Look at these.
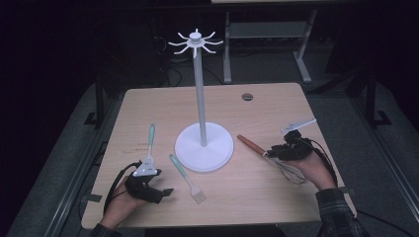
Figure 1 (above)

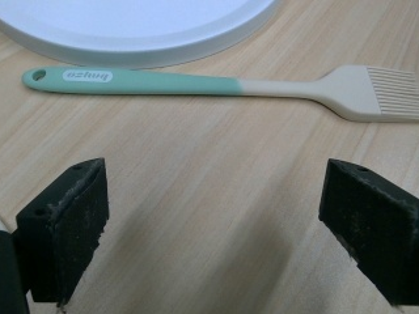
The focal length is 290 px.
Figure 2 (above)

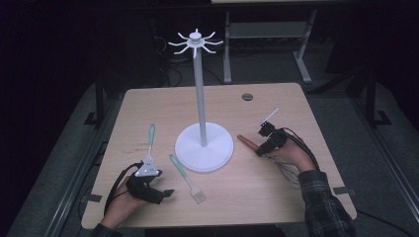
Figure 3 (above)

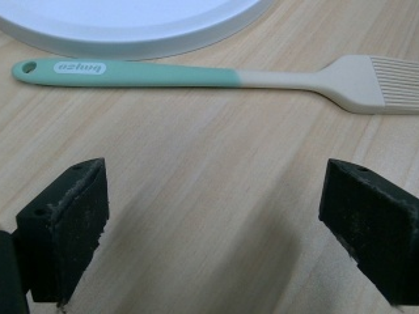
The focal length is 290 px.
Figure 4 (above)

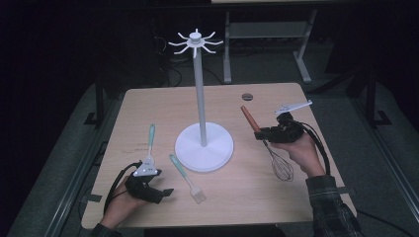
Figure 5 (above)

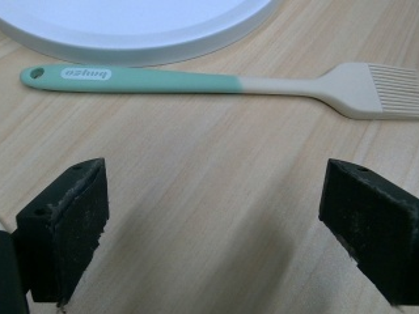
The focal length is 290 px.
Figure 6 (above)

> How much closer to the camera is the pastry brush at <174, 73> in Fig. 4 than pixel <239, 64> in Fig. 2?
2.3 centimeters
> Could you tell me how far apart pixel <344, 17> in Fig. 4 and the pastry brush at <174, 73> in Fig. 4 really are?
11.0 centimeters
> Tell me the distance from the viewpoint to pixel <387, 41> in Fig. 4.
16.6 centimeters
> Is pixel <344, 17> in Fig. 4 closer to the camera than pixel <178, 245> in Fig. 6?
No
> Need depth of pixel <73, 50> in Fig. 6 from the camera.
13.9 centimeters
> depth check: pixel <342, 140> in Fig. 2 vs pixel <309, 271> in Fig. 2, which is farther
Pixel <342, 140> in Fig. 2
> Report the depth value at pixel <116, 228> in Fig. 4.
11.0 centimeters
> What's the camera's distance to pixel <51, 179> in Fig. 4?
11.6 centimeters
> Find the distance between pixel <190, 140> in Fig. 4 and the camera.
12.9 centimeters
